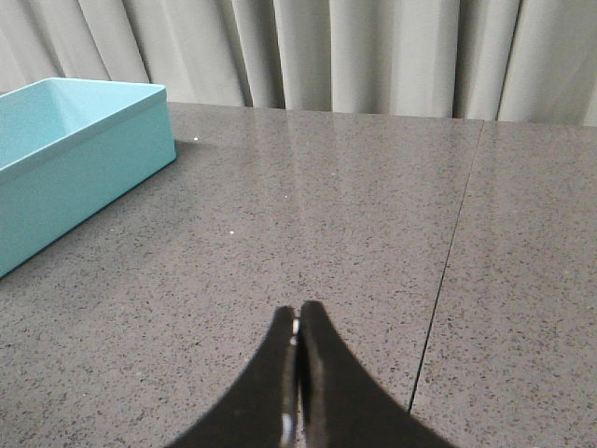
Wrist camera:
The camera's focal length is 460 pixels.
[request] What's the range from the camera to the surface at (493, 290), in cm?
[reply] 37.5 cm.
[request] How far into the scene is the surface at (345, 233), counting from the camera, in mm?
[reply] 462 mm.
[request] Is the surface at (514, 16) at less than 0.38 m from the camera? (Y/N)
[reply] N.
